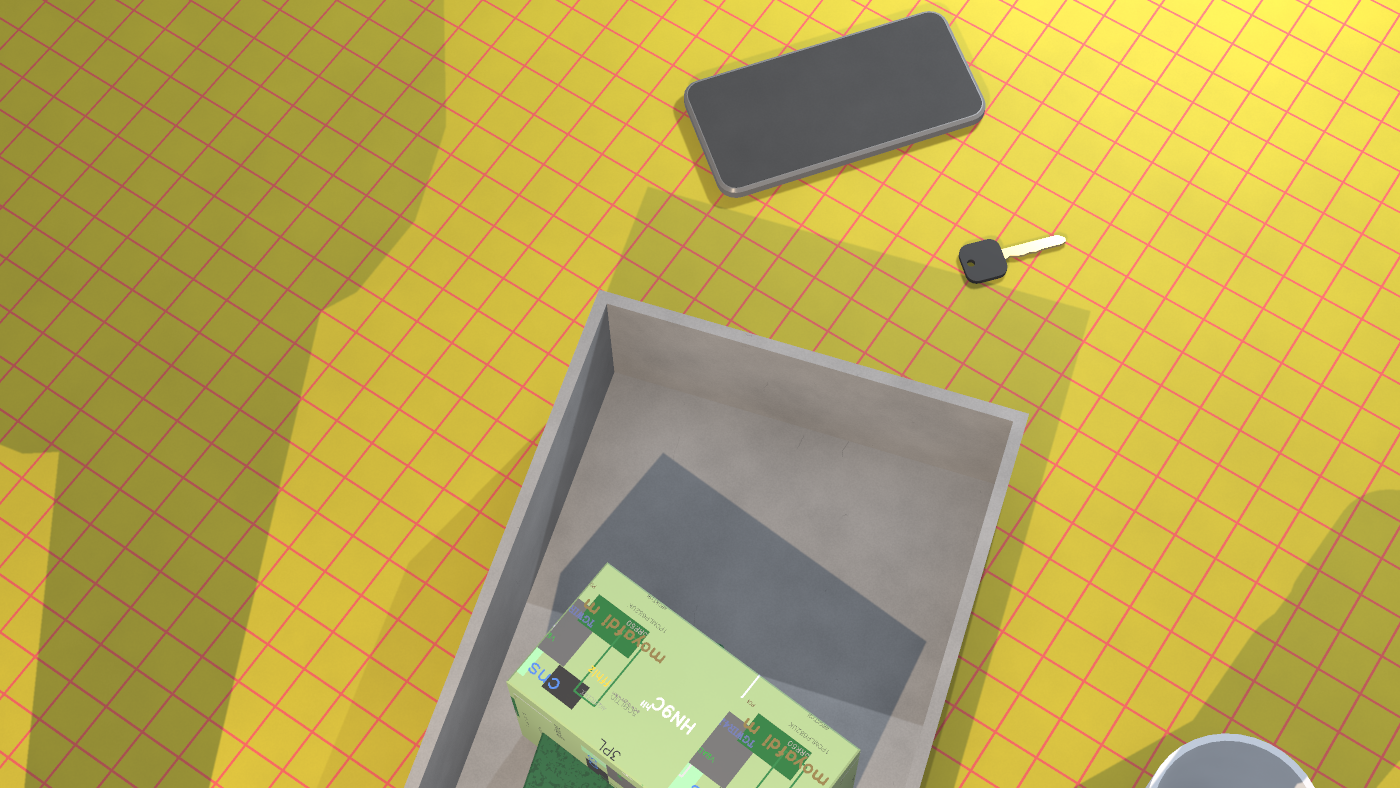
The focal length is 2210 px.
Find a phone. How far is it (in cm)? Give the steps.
Pixel: (833, 104)
Endpoints: (700, 144), (966, 62)
Span in the image = sqrt((966 - 700)^2 + (144 - 62)^2) = 278 px
Actual span ≈ 14.4 cm
Depth = focal length * actual span / span in the image = 2210 * 14.4 / 278 = 114.5 cm
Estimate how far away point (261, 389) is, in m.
1.061
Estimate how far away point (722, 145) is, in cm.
110.5
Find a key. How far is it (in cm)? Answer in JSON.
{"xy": [996, 257], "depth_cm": 108.2}
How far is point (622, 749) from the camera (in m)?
0.898
